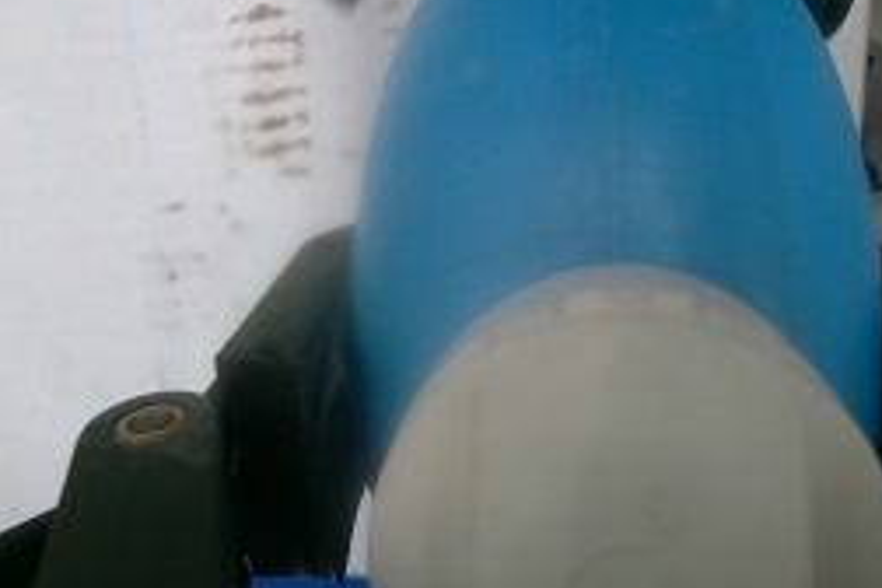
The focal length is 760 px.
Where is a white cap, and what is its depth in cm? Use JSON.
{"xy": [635, 512], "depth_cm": 5.8}
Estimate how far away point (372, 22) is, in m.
0.309
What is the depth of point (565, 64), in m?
0.078
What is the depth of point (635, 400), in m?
0.061
